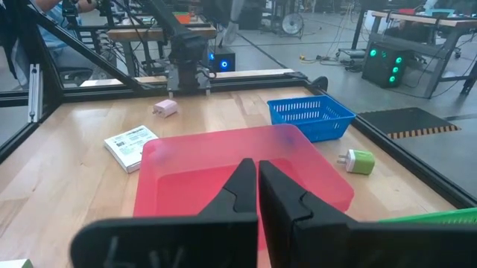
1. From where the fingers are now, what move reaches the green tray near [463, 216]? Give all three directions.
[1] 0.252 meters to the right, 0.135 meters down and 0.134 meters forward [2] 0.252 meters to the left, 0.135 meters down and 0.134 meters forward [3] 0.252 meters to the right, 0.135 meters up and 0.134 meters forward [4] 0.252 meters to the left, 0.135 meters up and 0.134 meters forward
[1] 0.252 meters to the right, 0.135 meters down and 0.134 meters forward
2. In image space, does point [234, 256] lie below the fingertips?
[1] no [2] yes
[2] yes
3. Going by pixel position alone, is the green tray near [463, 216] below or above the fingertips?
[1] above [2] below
[2] below
